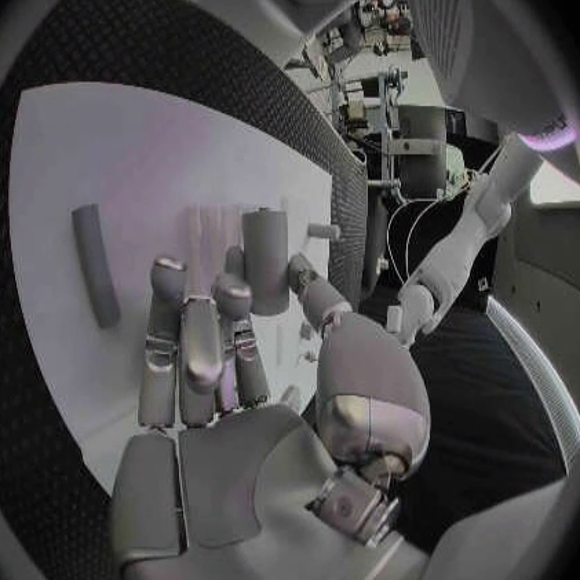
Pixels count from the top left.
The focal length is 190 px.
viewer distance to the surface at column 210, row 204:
13 cm
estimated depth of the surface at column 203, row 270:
13 cm
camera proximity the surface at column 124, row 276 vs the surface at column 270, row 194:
the surface at column 124, row 276
